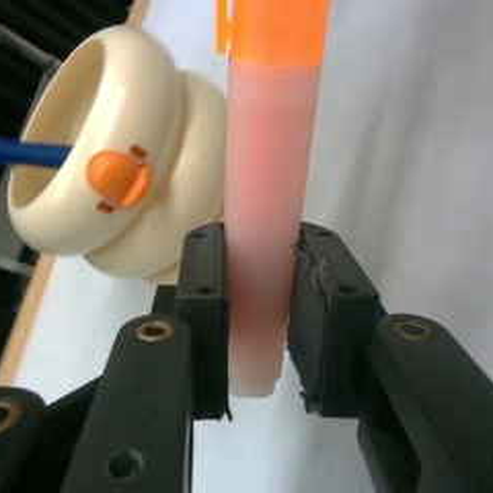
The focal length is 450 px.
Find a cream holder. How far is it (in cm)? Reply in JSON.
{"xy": [111, 210], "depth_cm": 16.1}
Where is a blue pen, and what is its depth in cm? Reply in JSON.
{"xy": [3, 150], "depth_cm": 19.9}
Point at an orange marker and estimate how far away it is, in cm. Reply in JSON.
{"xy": [274, 29], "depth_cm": 7.2}
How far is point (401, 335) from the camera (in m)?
0.069
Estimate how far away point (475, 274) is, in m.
0.142
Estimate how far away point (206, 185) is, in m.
0.177
